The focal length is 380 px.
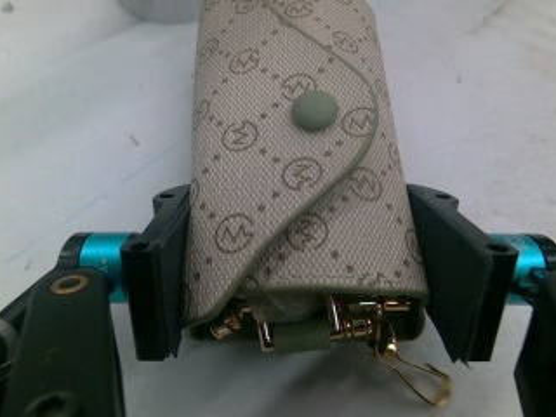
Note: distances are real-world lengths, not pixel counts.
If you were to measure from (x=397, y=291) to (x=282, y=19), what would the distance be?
0.226ft

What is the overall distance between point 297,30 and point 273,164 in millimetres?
37

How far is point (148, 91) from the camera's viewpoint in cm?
13.4

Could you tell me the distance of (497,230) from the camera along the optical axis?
0.368ft

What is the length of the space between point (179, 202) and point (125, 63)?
0.285 ft

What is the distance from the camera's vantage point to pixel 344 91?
8.5cm

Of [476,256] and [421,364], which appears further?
[421,364]

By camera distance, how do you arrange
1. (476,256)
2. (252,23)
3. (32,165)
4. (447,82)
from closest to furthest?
(476,256) < (252,23) < (32,165) < (447,82)

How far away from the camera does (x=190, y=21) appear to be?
0.15 meters

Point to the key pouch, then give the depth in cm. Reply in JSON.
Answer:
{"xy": [294, 164], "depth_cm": 7.7}

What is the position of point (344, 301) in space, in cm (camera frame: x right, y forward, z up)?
(1.3, 7.7, -1.9)

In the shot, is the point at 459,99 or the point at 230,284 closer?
the point at 230,284

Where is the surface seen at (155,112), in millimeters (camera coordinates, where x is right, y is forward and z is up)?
(-43, 130, 33)

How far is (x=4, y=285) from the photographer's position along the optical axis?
100 millimetres

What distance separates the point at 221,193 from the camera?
0.254 feet

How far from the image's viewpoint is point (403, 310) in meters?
0.08

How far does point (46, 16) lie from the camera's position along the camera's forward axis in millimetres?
151

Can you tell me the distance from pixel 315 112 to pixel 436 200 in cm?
3.4
